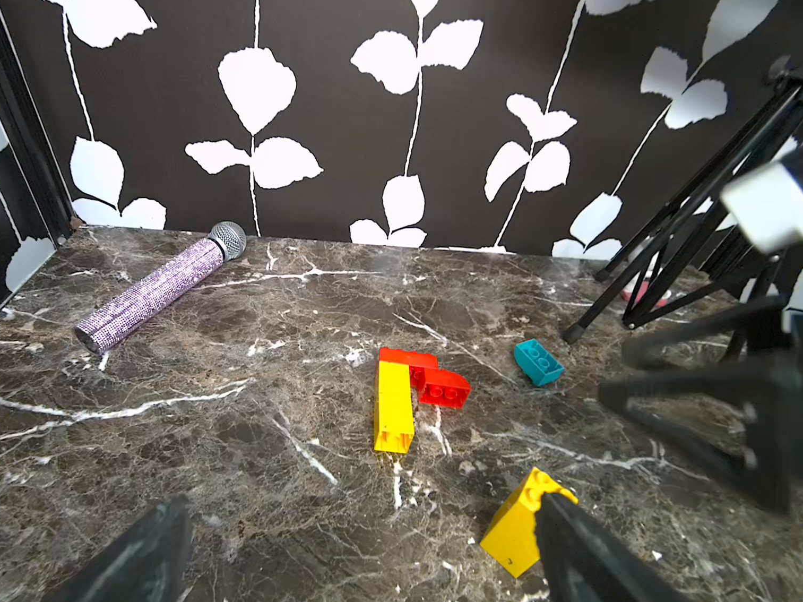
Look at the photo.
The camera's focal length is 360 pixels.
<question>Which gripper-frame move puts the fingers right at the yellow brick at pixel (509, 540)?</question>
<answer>Right 0.111 m, down 0.170 m, forward 0.097 m</answer>
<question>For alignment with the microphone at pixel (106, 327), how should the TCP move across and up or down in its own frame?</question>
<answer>Left 0.252 m, down 0.092 m</answer>
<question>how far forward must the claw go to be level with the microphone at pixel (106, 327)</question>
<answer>0.250 m</answer>
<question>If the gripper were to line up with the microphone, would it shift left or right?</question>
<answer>Left</answer>
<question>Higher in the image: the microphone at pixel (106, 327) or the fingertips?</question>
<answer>The microphone at pixel (106, 327)</answer>
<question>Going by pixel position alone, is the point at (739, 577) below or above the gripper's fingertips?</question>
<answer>Below</answer>
